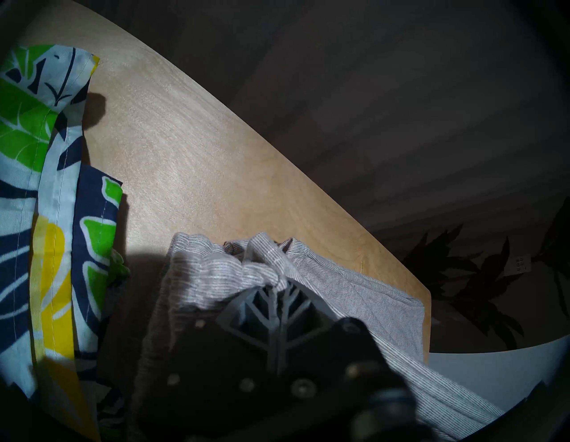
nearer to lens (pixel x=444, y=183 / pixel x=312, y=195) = pixel x=312, y=195
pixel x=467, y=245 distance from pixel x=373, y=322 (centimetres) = 113
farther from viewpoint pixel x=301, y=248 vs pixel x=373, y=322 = pixel x=373, y=322
